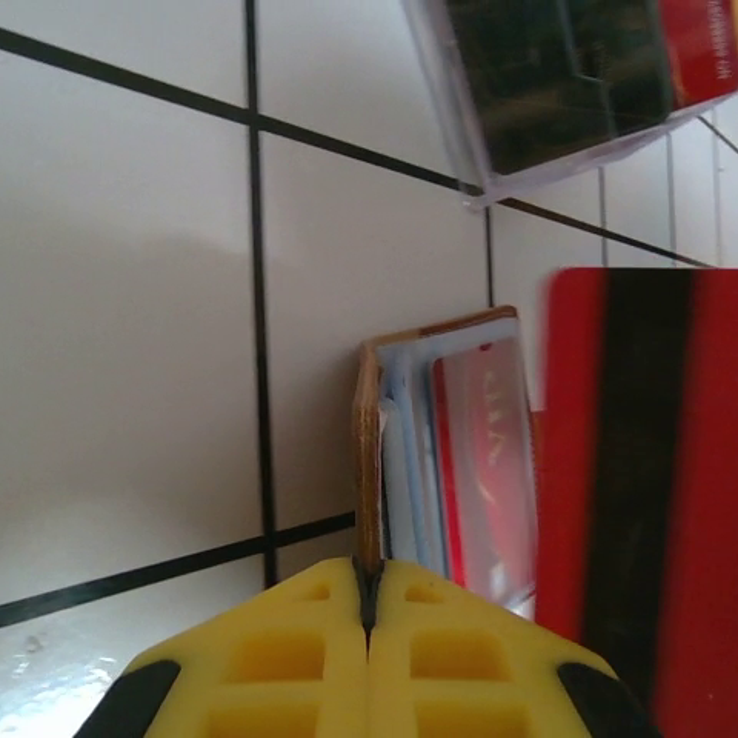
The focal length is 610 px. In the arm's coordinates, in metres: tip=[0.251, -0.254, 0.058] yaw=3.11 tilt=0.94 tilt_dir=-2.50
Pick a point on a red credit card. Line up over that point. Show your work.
Red credit card: pixel (695, 500)
Where the gripper would land: (190, 544)
Gap right in the picture ≈ 0.008 m
Gap up in the picture ≈ 0.017 m
Picture right, in the arm's axes = (cos(yaw), sin(yaw)) = (cos(3.11), sin(3.11)) = (-1.000, 0.032)
Picture up, in the arm's axes = (-sin(yaw), cos(yaw)) = (-0.032, -1.000)
Move = gap right × picture right + gap up × picture up = 0.008 × (-1.000, 0.032) + 0.017 × (-0.032, -1.000) = (-0.009, -0.017) m
Goal = tip + move = (0.251, -0.254) + (-0.009, -0.017) = (0.242, -0.271) m
Length of the move = √((-0.009)² + (-0.017)²) = 0.019 m
Already lined up (within 0.02 m)? 0.019 < 0.02, so yes
